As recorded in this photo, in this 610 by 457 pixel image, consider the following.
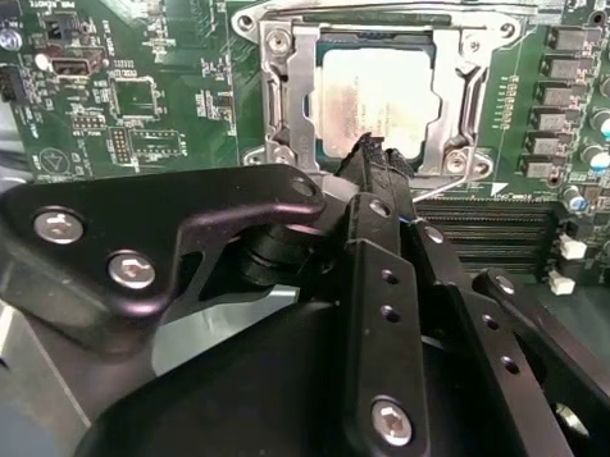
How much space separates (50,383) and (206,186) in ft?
0.14

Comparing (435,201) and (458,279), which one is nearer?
(458,279)

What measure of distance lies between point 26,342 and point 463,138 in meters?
0.17

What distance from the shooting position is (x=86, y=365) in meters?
0.07

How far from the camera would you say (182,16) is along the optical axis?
0.18 m

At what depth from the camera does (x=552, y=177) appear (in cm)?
20.5

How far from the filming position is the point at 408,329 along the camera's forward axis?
0.264ft

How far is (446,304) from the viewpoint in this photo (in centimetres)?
9.8

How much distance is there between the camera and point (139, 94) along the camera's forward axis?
199mm

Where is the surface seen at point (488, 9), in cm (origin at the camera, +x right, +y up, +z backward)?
(6.4, 7.7, -17.0)

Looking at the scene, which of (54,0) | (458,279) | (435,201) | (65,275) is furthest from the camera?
(435,201)

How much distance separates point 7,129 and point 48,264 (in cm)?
19.5

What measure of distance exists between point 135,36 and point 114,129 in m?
0.04

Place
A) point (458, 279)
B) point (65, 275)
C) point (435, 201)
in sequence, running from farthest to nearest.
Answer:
point (435, 201) > point (458, 279) > point (65, 275)

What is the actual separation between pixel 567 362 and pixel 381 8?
130mm

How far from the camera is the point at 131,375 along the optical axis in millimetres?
70

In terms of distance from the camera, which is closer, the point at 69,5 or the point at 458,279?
the point at 458,279

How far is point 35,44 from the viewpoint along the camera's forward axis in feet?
0.62

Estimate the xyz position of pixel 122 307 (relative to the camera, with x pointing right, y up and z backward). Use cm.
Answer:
(-2.3, -1.0, -6.6)

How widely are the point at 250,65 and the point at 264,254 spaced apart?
10.6cm

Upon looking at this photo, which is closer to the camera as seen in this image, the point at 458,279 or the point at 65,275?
the point at 65,275

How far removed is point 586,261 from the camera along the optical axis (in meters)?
0.23

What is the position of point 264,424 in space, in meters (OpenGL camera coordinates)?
(-0.005, -0.024, -0.064)
